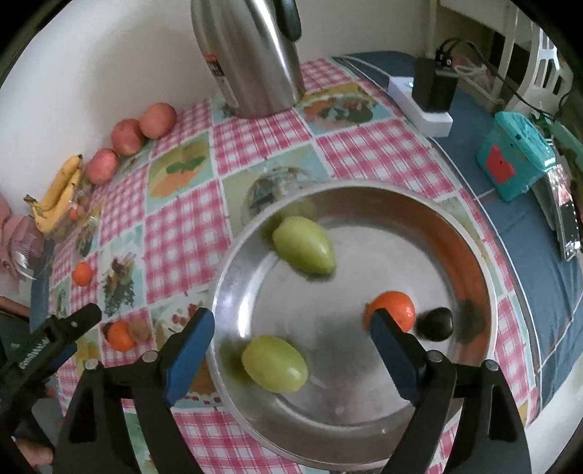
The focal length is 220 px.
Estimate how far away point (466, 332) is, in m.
0.130
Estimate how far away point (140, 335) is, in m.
0.181
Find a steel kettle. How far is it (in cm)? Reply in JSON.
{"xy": [262, 61], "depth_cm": 19.7}
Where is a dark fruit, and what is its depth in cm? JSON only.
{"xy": [436, 326], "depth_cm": 13.3}
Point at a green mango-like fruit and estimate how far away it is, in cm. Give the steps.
Pixel: (302, 242)
Opposite edges: (279, 225), (334, 268)
Size in pixels = sqrt((334 - 279)**2 + (268 - 225)**2) = 70 px
Real size ~ 5.3 cm
Depth = focal length * real size / size in pixels = 220 * 5.3 / 70 = 16.7 cm
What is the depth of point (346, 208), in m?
0.183
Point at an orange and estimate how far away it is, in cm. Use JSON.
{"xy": [397, 303], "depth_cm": 13.5}
